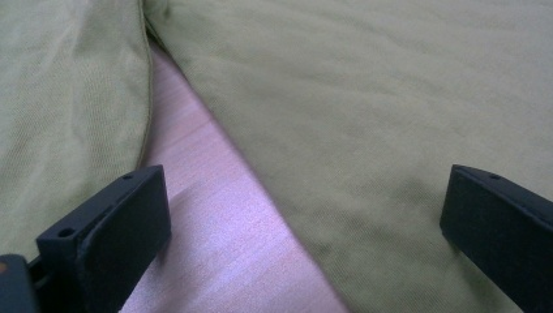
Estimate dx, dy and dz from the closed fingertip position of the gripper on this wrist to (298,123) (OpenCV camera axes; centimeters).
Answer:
(-0.2, -2.0, 0.3)

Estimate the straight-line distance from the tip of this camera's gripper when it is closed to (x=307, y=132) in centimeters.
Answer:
1.6

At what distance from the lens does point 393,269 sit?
3.55 inches

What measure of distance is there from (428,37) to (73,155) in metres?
0.167

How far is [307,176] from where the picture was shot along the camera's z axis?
0.105 m

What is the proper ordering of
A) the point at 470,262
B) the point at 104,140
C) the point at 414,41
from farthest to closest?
1. the point at 414,41
2. the point at 104,140
3. the point at 470,262

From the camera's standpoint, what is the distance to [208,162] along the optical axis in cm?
10.8

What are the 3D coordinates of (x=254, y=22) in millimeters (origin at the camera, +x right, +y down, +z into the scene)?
(-10, -67, 142)

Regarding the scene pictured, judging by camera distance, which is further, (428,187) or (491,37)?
(491,37)

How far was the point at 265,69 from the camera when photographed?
127 millimetres

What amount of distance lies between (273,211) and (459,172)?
0.190ft

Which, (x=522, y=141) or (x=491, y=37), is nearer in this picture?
(x=522, y=141)

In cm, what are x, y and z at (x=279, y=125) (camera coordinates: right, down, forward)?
(0.2, -1.2, 11.4)

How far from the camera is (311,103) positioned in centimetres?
11.9

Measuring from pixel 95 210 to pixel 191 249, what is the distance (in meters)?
0.040

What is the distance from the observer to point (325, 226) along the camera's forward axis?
97mm

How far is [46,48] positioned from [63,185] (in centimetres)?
7.7

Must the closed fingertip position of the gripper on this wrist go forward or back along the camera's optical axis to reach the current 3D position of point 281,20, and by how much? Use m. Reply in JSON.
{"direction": "forward", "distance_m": 0.030}

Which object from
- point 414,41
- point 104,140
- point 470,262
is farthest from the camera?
point 414,41

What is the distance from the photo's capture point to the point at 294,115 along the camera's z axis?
11.7 centimetres

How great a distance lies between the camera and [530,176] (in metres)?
0.106

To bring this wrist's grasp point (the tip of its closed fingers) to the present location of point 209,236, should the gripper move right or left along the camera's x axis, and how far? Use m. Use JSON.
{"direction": "left", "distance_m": 0.033}

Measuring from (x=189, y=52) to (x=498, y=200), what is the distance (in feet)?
0.418

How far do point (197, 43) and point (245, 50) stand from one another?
0.023m

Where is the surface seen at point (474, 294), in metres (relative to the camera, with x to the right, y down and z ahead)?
(0.059, 0.041, 0.083)

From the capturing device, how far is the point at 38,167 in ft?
0.342
